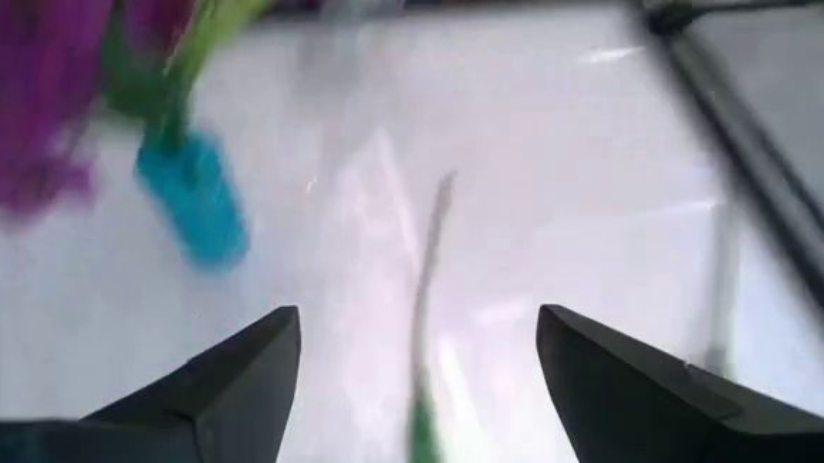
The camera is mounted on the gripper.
If the arm must stay on the far side of the green stem at pixel (425,452) from the vase at pixel (198,199), which side of the green stem at pixel (425,452) should it be on, left or right?
Answer: right
Which would be the incorrect pick if the instruction was 'take the one on the right in this view', the vase at pixel (198,199) or the green stem at pixel (425,452)?
Answer: the vase
